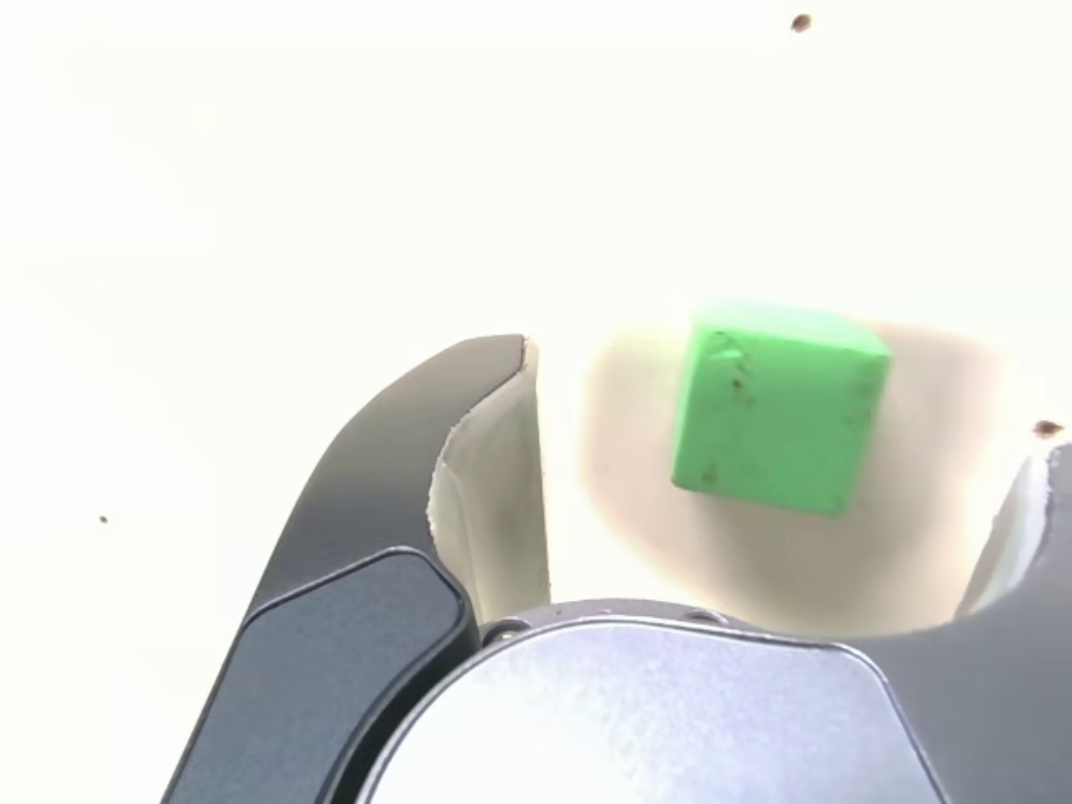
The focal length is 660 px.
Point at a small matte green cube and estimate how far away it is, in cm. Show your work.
Location: (783, 384)
Edges: (682, 387), (871, 423)
Size in pixels = √((871 - 682)² + (423 - 387)²) = 192 px
True size ≈ 4.2 cm
Depth = focal length · true size / size in pixels = 660 · 4.2 / 192 = 14.4 cm
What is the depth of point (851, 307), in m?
0.169
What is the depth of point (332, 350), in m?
0.209
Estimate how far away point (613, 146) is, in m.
0.169
